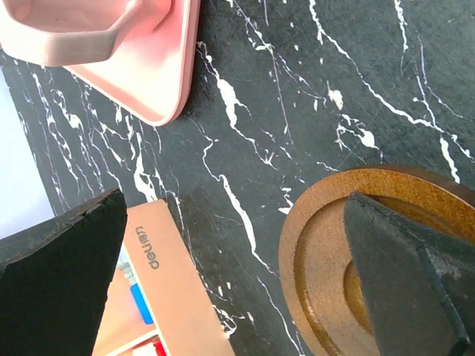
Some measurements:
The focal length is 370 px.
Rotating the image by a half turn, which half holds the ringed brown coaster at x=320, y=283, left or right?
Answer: Left.
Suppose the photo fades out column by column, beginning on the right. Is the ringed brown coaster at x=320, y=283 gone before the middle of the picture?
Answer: Yes.
